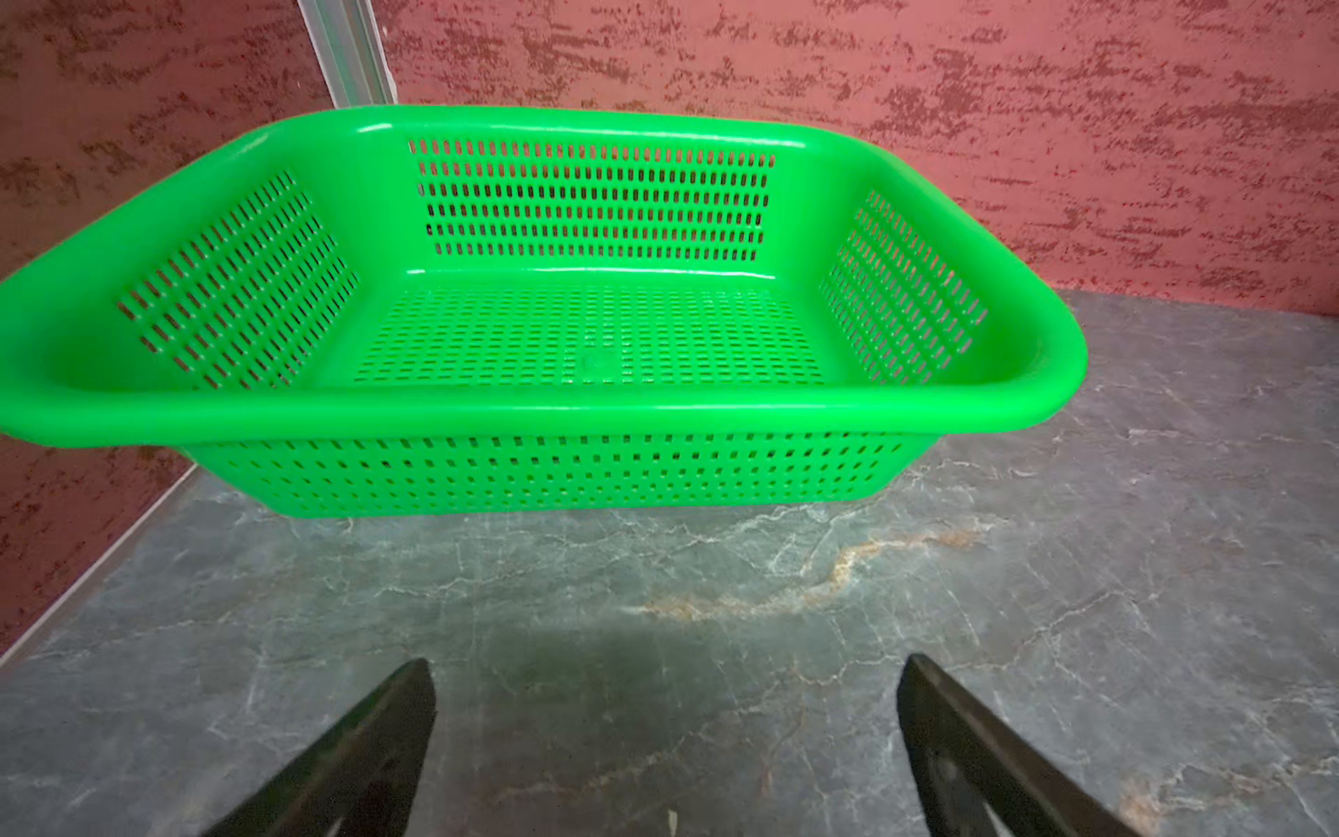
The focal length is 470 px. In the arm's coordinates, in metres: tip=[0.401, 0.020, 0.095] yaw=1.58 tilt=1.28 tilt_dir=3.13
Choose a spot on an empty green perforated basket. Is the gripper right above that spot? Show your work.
Empty green perforated basket: pixel (579, 417)
Where the gripper would land: (644, 790)
Gap right in the image ≈ -0.023 m
Gap up in the image ≈ 0.061 m
Image right, in the arm's axes = (cos(yaw), sin(yaw)) = (cos(1.58), sin(1.58)) = (-0.009, 1.000)
Image up, in the arm's axes = (-sin(yaw), cos(yaw)) = (-1.000, -0.009)
Move = gap right × image right + gap up × image up = -0.023 × (-0.009, 1.000) + 0.061 × (-1.000, -0.009) = (-0.061, -0.024) m
Goal = tip + move = (0.401, 0.020) + (-0.061, -0.024) = (0.340, -0.004) m
Distance to move = √((-0.061)² + (-0.024)²) = 0.066 m
Lined up (within 0.02 m)? 0.066 ≥ 0.02, so no
